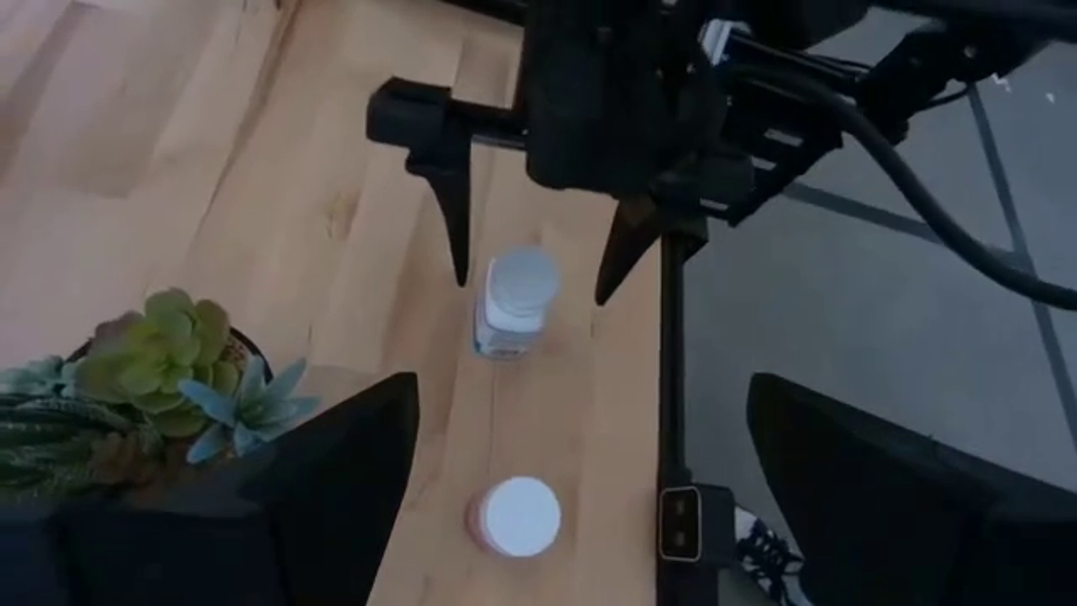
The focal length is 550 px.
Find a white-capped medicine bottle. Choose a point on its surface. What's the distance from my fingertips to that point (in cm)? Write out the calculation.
Where the fingertips would meet: pixel (592, 403), depth ~ 11.0 cm
White-capped medicine bottle: pixel (522, 287), depth ~ 31.6 cm
Forward = object depth - fingertip depth = 31.6 - 11.0 = 20.6 cm
Right of the fingertips ~ -2.1 cm
Down from the fingertips ~ -3.1 cm
Distance = sqrt(forward**2 + right**2 + down**2) = sqrt(20.6**2 + (-2.1)**2 + (-3.1)**2) = 20.9 cm
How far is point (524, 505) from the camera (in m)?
0.28
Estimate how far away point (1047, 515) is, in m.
0.06
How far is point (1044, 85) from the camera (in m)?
2.52
